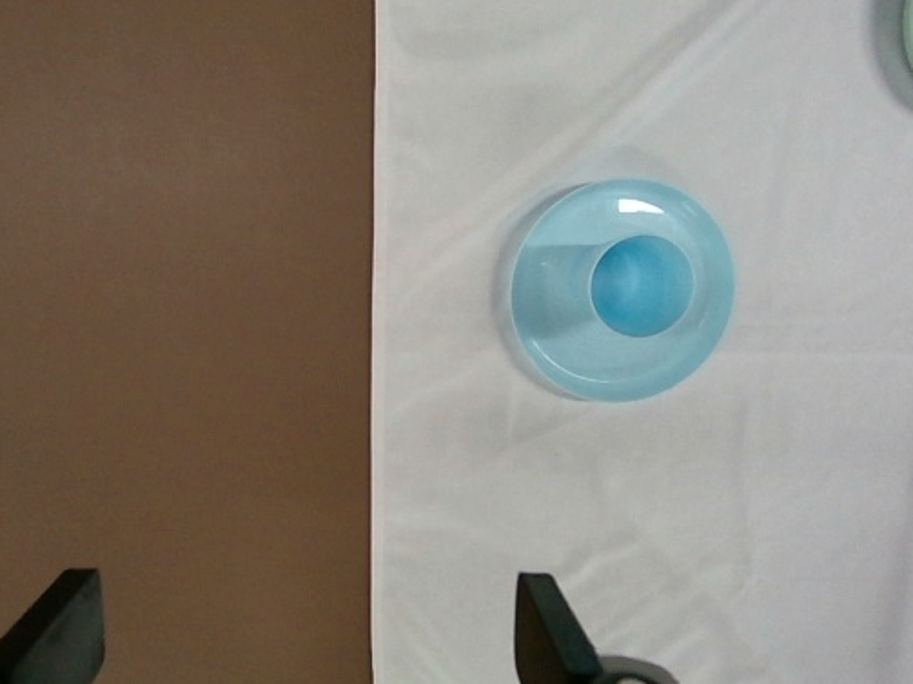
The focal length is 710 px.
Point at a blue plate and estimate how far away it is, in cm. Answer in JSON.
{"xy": [594, 361], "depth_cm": 59.5}
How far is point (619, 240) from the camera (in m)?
0.58
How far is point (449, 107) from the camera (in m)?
0.57
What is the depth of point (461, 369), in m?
0.60
